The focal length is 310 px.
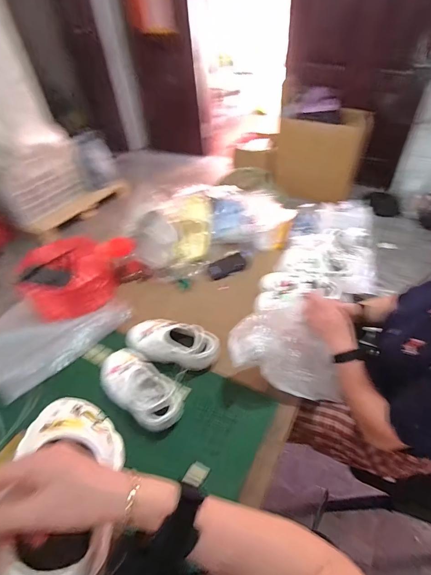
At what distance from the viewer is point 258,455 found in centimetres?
72.7

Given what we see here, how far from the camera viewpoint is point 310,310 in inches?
28.67

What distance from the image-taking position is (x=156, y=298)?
1.10 metres

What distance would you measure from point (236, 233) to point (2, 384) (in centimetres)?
85.5

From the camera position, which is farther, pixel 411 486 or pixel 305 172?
pixel 305 172

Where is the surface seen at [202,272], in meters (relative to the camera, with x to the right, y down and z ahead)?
(-0.039, -0.052, 1.165)

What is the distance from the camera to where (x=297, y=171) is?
8.656ft

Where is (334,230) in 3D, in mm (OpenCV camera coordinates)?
(506, -235, 1258)

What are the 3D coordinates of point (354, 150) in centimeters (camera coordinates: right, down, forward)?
(109.8, -106.8, 236.3)

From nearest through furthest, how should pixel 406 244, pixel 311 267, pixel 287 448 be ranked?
pixel 311 267
pixel 287 448
pixel 406 244

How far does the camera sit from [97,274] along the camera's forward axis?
1.05 meters

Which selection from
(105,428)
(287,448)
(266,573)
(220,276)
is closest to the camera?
(266,573)

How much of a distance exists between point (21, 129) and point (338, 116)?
2249 millimetres

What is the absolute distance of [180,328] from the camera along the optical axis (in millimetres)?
874

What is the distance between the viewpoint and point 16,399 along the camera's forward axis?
851 millimetres

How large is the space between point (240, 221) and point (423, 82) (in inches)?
81.65

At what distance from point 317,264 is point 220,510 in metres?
0.89

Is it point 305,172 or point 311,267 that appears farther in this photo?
point 305,172

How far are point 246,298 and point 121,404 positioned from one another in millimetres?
578

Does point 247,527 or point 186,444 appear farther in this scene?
point 186,444

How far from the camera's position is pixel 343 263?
0.99 meters

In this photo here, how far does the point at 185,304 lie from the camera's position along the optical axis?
44.33 inches

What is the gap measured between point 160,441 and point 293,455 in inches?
32.86
